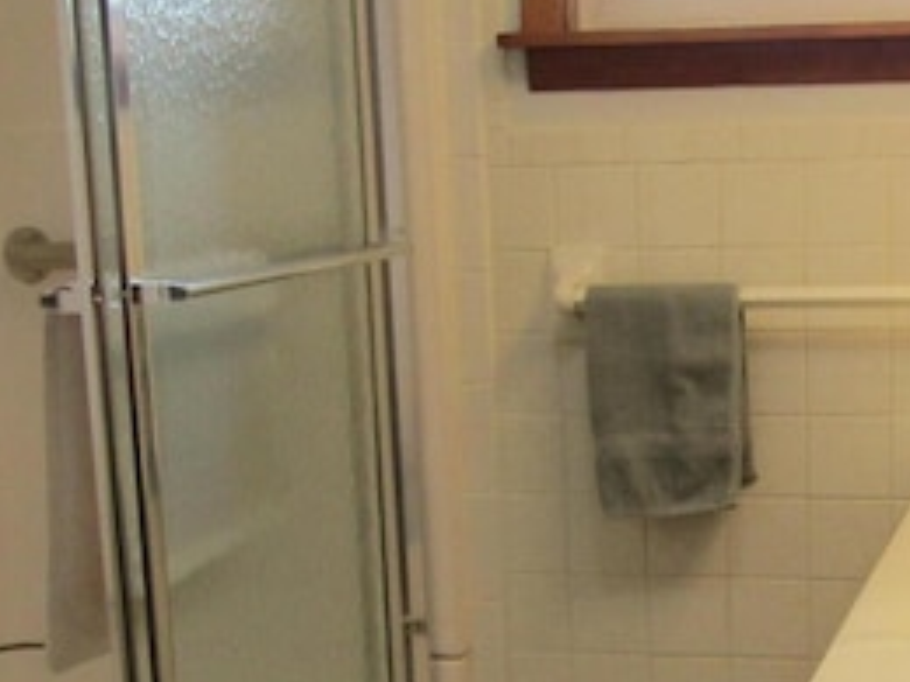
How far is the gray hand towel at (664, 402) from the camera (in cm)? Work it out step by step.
Edges: (664, 283), (664, 520)
Physical size ≈ 30.5 cm
Apparent size = 520 − 283 = 237 px
Focal length ≈ 2000 px
Distance from the camera = focal length × physical size / apparent size = 2000 × 30.5 / 237 = 257.4 cm
